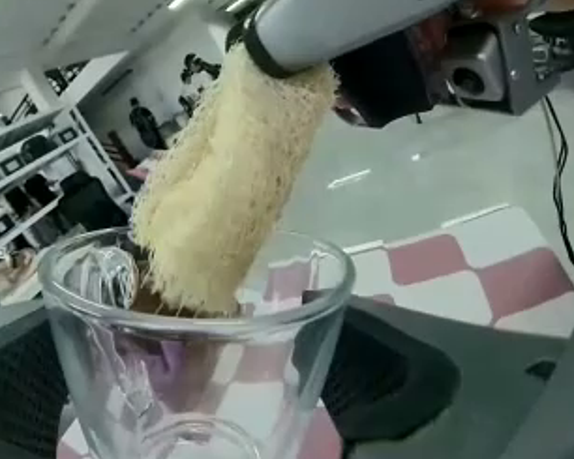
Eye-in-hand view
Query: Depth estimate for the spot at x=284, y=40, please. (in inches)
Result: 3.0 inches
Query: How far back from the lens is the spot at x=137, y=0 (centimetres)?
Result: 273.2 centimetres
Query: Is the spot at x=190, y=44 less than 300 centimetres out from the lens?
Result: nope
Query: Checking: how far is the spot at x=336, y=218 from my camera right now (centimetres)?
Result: 202.0 centimetres
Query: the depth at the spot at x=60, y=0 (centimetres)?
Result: 165.1 centimetres
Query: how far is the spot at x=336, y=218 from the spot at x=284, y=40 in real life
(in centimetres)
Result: 197.3 centimetres
